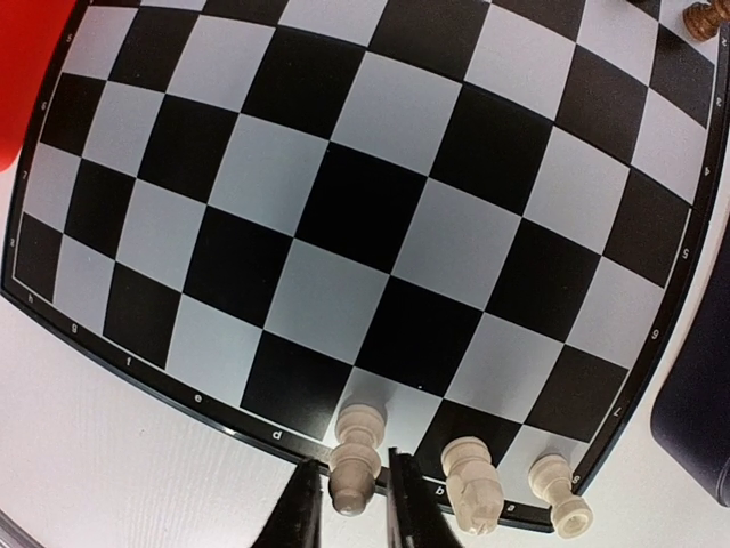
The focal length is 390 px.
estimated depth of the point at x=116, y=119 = 0.120 m
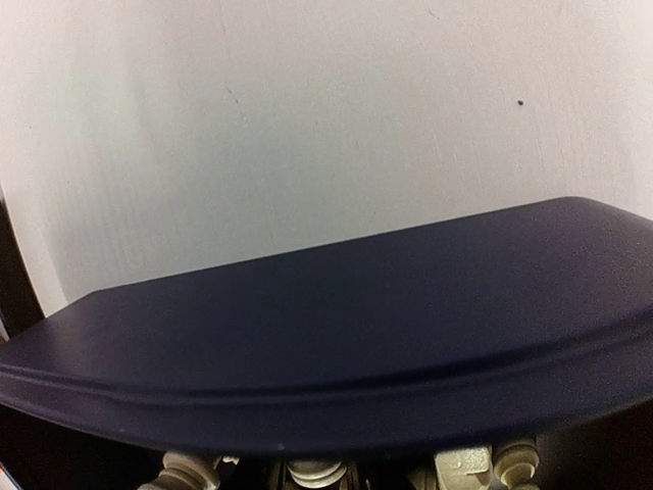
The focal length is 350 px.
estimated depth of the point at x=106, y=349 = 0.051 m
